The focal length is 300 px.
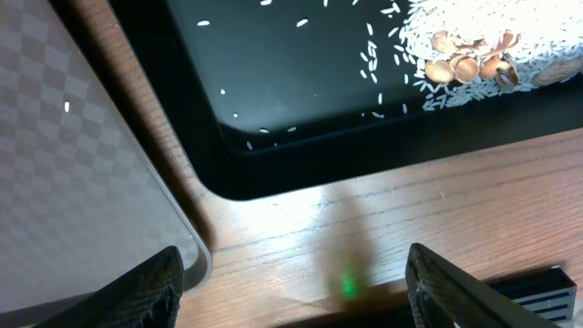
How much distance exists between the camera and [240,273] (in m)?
0.28

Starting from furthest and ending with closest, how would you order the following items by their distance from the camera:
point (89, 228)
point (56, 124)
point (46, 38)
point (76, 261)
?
point (76, 261)
point (89, 228)
point (56, 124)
point (46, 38)

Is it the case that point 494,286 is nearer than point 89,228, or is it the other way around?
point 89,228

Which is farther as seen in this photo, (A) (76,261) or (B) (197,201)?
(A) (76,261)

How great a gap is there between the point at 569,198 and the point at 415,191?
0.422ft

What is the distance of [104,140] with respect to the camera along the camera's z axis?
0.20 metres

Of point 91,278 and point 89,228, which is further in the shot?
point 91,278

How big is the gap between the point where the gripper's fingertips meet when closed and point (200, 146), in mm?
106

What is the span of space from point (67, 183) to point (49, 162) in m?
0.02

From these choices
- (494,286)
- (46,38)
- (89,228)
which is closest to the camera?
(46,38)

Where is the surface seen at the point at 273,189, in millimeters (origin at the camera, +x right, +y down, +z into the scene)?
(-9, 16, 177)

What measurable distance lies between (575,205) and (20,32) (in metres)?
0.41

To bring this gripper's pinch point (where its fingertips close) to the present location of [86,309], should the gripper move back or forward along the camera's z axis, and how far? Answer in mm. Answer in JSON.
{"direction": "back", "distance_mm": 35}

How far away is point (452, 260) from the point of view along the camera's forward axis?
0.27 meters

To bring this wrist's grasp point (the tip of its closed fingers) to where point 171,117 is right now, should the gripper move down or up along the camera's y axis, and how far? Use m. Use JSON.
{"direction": "up", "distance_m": 0.058}

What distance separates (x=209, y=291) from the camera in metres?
0.29

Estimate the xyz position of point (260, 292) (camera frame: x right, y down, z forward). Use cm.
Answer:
(-2.8, 13.0, 29.5)

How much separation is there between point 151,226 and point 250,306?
13.8cm

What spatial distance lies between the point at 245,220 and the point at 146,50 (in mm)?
150

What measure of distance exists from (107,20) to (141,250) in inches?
7.22

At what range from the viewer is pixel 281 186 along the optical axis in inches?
6.97

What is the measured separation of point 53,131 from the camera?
0.647 ft

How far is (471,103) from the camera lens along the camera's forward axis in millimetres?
188

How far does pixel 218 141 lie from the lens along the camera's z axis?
19.7 cm

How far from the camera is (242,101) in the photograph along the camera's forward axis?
0.618 feet

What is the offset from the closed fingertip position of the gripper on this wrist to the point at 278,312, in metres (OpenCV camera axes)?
(-0.011, 0.125, 0.218)

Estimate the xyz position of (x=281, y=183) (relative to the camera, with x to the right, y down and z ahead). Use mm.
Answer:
(-5, 13, 179)
